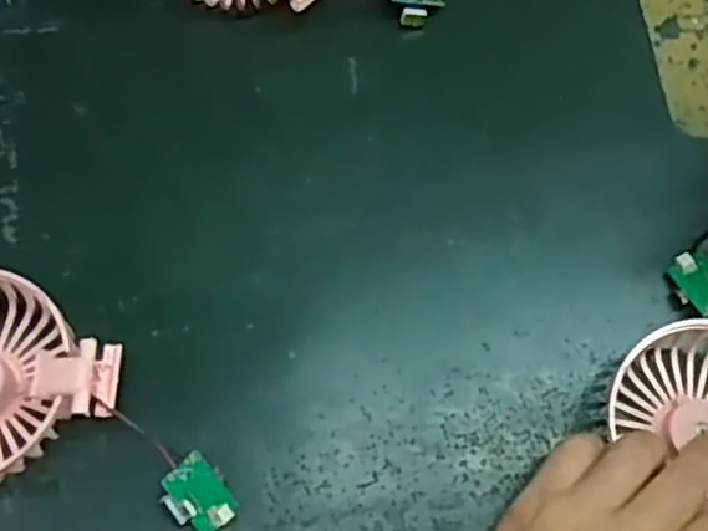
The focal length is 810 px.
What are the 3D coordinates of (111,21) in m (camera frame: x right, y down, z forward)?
(-0.130, -0.131, 0.436)

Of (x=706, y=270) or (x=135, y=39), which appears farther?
(x=135, y=39)

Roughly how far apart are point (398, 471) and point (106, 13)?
0.284 meters

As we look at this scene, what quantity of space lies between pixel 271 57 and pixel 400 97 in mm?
73

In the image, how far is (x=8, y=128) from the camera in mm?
414

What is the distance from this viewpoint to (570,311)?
1.243ft

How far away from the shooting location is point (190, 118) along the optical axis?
0.417 m

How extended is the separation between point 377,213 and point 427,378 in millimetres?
84

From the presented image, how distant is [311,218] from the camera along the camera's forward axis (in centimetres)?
39.5

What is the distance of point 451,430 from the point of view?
36.2 centimetres

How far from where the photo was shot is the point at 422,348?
1.229ft

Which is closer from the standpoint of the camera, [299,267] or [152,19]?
[299,267]

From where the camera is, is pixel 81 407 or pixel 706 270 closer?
pixel 81 407

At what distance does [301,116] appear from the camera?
1.363 ft

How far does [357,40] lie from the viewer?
429mm

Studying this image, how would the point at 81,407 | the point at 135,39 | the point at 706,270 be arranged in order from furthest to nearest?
the point at 135,39 > the point at 706,270 > the point at 81,407

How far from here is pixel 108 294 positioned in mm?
382

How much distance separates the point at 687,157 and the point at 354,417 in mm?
216

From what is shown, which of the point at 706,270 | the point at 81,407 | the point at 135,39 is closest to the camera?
the point at 81,407

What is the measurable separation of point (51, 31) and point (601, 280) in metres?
0.313

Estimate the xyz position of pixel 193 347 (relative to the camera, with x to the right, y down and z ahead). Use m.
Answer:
(-0.072, 0.037, 0.375)

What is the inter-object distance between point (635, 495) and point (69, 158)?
0.302m

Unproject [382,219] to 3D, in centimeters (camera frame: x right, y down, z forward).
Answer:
(1.4, -2.3, 39.5)
